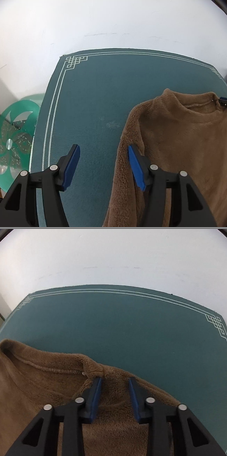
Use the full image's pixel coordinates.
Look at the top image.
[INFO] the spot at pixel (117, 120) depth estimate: 179mm
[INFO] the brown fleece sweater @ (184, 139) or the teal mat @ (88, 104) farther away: the teal mat
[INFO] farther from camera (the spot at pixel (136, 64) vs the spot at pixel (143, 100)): the spot at pixel (136, 64)
